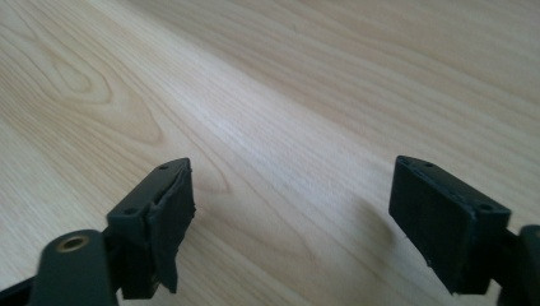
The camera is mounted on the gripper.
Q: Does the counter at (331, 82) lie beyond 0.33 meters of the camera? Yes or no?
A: No.
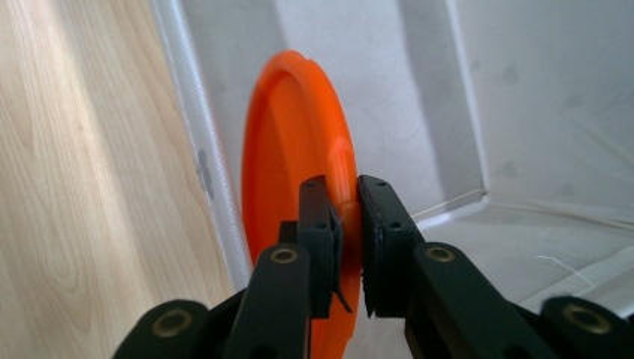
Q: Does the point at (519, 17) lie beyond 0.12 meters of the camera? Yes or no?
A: Yes.
